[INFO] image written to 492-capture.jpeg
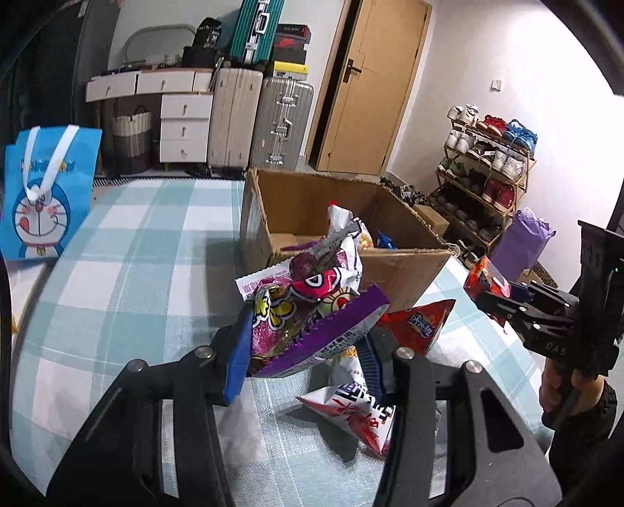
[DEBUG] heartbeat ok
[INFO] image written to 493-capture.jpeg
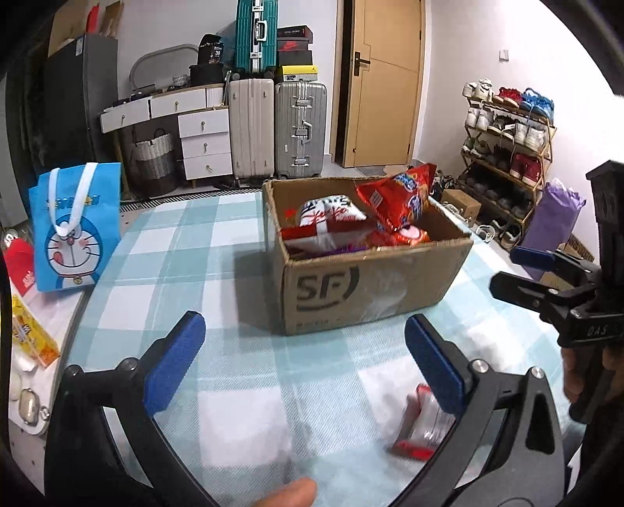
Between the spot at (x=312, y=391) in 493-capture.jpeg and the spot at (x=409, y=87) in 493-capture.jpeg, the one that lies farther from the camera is the spot at (x=409, y=87) in 493-capture.jpeg.
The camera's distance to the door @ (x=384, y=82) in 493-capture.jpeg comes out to 198 cm.
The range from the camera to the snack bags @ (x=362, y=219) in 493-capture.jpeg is 24 cm.
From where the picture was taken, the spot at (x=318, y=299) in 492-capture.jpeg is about 11 cm away.
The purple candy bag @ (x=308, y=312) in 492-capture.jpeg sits 11 cm from the camera.
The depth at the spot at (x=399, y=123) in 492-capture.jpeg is 246 cm.
